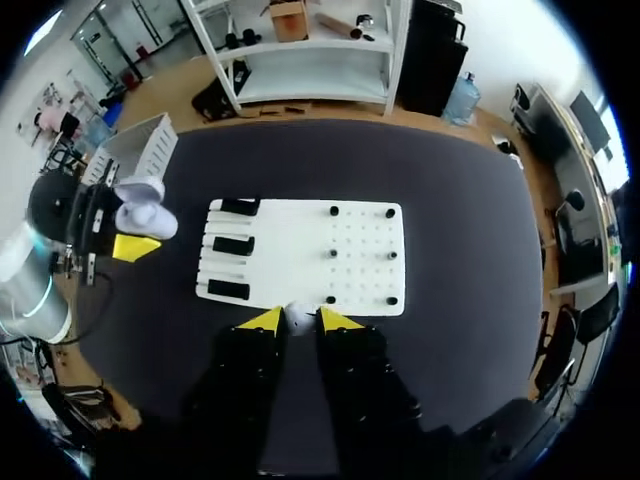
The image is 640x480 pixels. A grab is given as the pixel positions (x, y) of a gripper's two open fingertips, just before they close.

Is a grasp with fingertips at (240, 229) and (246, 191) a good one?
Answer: Yes

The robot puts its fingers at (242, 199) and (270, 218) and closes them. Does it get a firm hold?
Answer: No

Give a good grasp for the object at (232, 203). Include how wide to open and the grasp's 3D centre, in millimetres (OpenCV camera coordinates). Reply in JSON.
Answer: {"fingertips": [[242, 222], [245, 196]], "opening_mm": 41, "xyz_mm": [-94, -36, 303]}

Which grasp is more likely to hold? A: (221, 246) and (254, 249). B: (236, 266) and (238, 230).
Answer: B

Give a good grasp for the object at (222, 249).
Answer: [[236, 262], [240, 233]]

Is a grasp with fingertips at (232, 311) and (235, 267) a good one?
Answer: Yes

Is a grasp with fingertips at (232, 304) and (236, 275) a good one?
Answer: Yes

